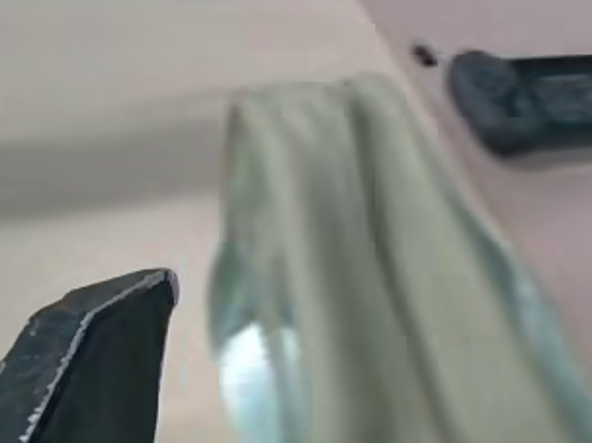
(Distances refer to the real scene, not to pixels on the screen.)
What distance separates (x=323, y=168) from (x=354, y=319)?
2.54 inches

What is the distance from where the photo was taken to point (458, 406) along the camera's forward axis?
0.742ft

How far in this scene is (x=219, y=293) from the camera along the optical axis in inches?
15.28

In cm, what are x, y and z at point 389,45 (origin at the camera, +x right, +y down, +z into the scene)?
(7.8, -14.3, 62.4)

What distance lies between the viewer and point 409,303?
25.2 centimetres

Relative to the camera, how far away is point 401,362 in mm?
232

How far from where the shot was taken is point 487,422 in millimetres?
222

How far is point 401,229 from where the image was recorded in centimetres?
27.1

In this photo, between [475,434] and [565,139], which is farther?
[565,139]

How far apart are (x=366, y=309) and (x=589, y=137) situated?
348mm

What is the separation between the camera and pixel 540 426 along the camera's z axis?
0.220m

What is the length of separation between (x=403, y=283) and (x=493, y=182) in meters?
0.278

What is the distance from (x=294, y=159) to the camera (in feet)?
0.918

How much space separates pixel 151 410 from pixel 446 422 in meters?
0.147

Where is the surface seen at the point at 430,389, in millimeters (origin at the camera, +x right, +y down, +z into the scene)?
(41, 50, 230)

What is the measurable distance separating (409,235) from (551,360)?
0.065 meters

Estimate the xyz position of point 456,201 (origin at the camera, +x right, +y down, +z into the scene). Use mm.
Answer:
(59, -7, 280)

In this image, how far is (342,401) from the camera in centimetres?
21.6

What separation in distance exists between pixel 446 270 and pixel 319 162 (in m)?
0.061
